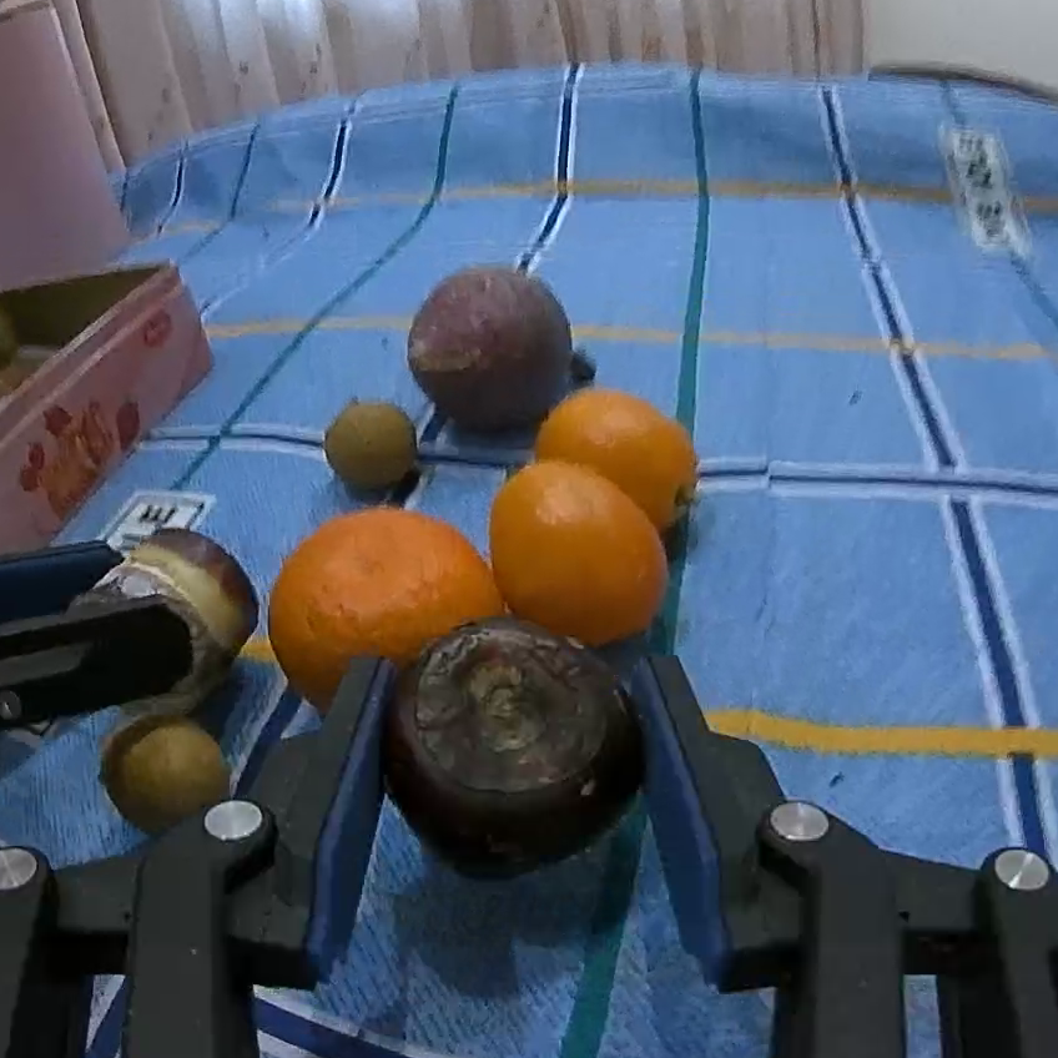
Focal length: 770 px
Operator: Width of the purple fruit near column 488, row 334 please. (in m) Just the number.
Robot: 0.047
